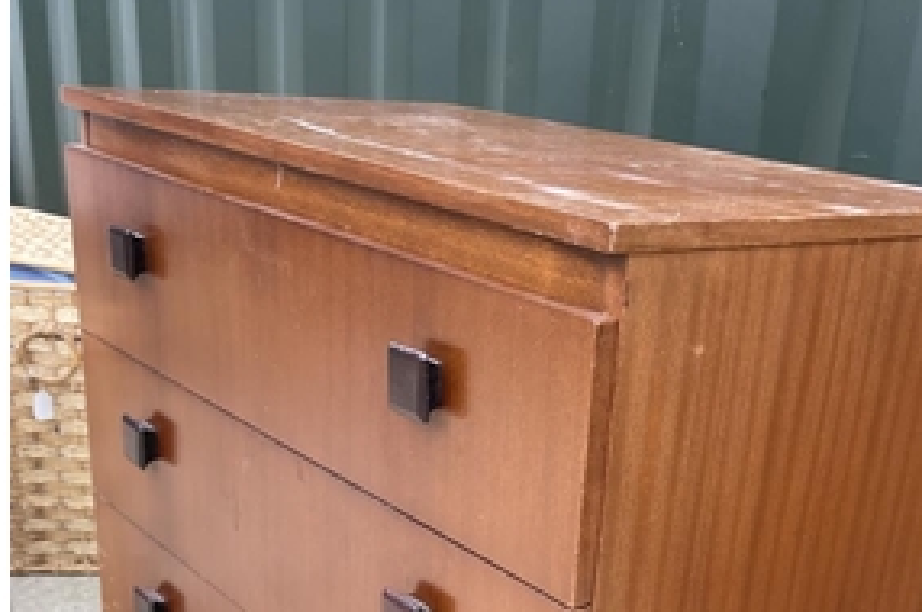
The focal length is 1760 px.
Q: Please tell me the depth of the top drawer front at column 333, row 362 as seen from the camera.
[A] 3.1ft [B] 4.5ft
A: B
